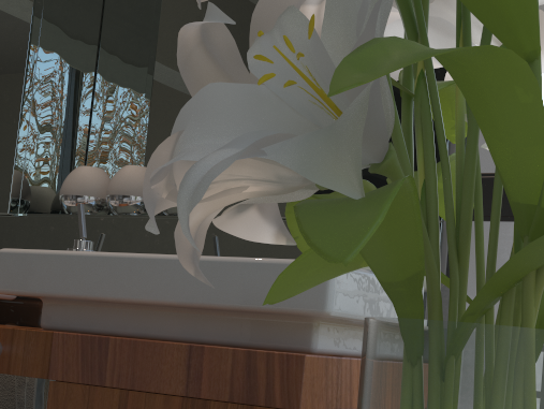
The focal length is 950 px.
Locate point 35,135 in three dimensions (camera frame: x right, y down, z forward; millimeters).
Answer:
(-598, -172, 2536)

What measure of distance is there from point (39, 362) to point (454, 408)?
1308 millimetres

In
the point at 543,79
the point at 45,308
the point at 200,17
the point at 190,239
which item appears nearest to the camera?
the point at 190,239

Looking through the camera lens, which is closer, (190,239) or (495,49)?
(495,49)

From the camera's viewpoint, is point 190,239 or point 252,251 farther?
point 252,251

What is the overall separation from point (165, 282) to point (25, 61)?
43.0 inches

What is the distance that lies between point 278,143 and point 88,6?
2.33 m

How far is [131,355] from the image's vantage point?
1.58 m

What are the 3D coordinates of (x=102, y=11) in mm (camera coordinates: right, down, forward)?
(-461, -529, 2739)

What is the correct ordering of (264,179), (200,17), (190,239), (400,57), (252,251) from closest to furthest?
1. (400,57)
2. (190,239)
3. (264,179)
4. (252,251)
5. (200,17)

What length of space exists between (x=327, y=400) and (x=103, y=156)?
1377mm

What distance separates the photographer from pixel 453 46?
71 cm

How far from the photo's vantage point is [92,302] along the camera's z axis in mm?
1786

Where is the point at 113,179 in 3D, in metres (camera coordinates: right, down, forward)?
(-0.38, -0.06, 2.36)

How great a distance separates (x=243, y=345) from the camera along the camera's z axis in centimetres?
160

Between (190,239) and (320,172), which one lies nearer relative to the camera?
(320,172)

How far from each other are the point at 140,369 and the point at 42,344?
0.23 meters

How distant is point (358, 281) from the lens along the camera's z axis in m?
1.54

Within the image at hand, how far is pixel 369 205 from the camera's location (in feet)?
1.36

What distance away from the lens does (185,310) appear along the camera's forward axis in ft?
5.48

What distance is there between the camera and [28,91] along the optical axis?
252 centimetres

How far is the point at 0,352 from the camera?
1.74 m

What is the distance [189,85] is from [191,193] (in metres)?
0.11
